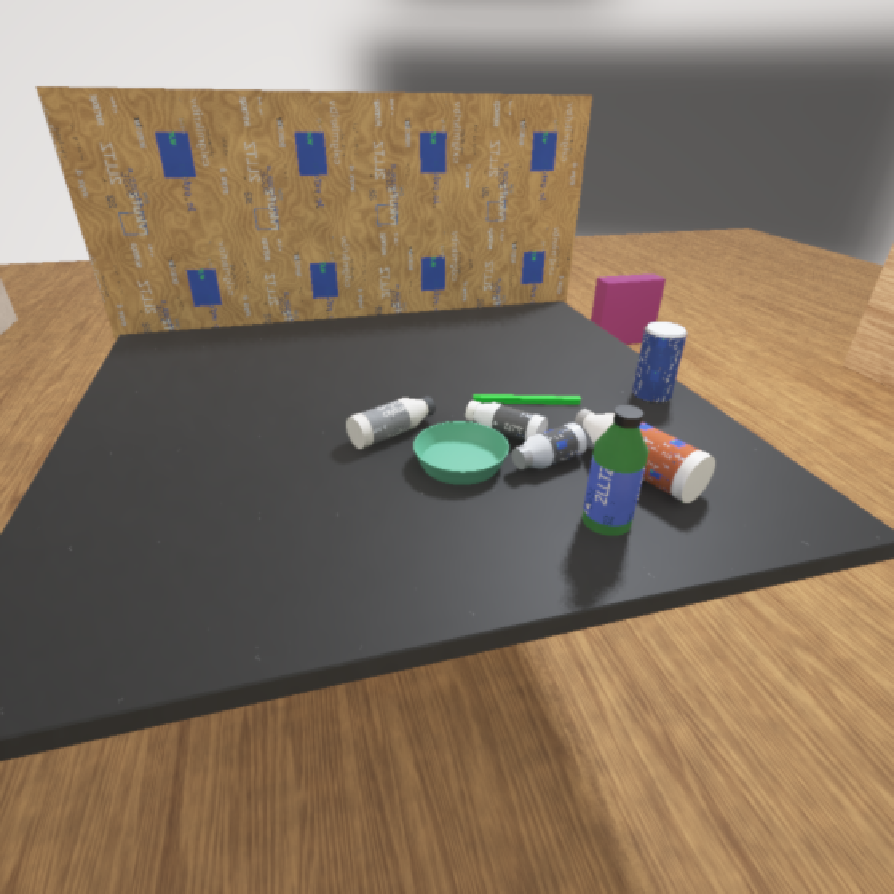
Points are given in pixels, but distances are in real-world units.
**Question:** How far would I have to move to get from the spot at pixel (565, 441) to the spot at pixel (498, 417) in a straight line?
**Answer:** approximately 0.113 m

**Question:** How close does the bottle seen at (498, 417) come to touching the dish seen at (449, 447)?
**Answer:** approximately 0.019 m

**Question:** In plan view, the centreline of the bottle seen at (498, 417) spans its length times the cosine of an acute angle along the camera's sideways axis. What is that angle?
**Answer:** approximately 32 deg

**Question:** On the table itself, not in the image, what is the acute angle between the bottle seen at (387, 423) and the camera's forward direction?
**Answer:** approximately 49 deg

